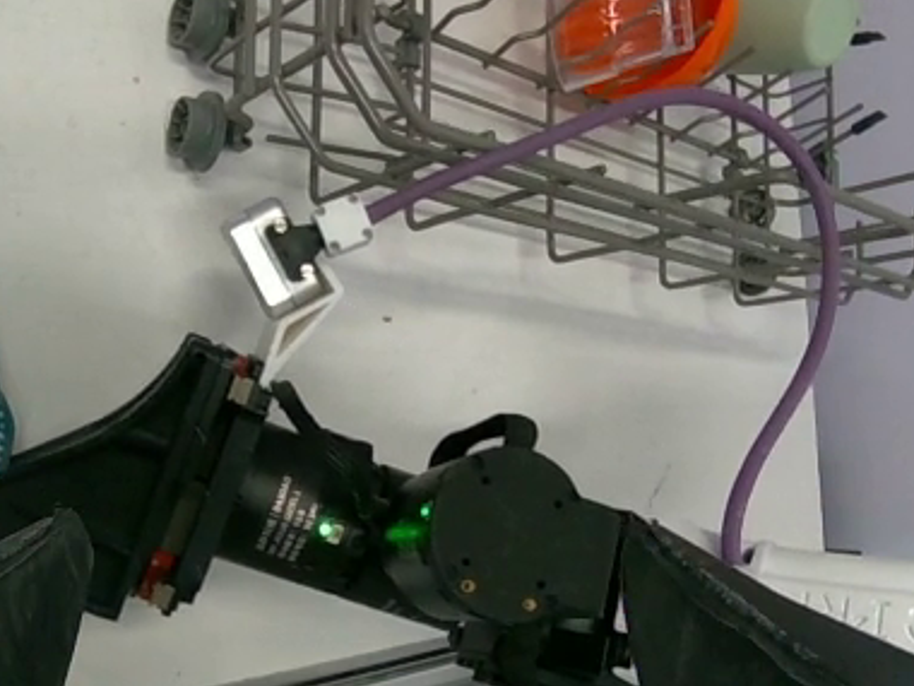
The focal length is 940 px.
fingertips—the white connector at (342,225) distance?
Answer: 8.7 inches
